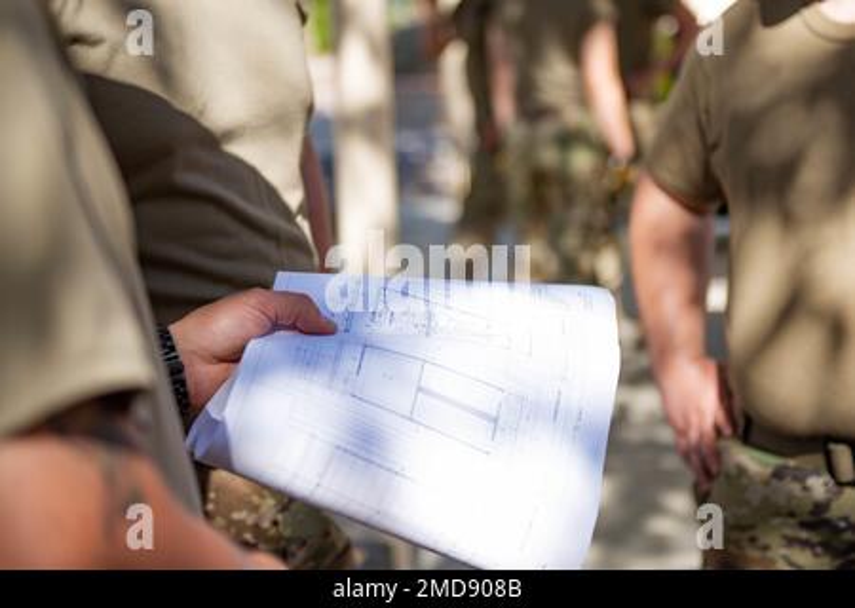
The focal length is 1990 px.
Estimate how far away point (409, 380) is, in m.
1.601
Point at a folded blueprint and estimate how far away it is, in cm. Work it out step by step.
Position in the image: (432, 415)
Endpoints: (215, 399), (607, 426)
Size in the image = √((607 − 215)² + (426 − 399)²) = 393 px
Real size ≈ 31.2 cm
Depth = focal length × real size / size in the image = 1990 × 31.2 / 393 = 158.0 cm
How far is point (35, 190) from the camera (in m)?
1.196
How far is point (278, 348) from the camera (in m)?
1.649
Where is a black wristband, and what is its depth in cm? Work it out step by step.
Position in the image: (175, 373)
Endpoints: (162, 327), (189, 422)
Size in the image = √((189 − 162)² + (422 − 327)²) = 99 px
Real size ≈ 8.4 cm
Depth = focal length × real size / size in the image = 1990 × 8.4 / 99 = 168.8 cm
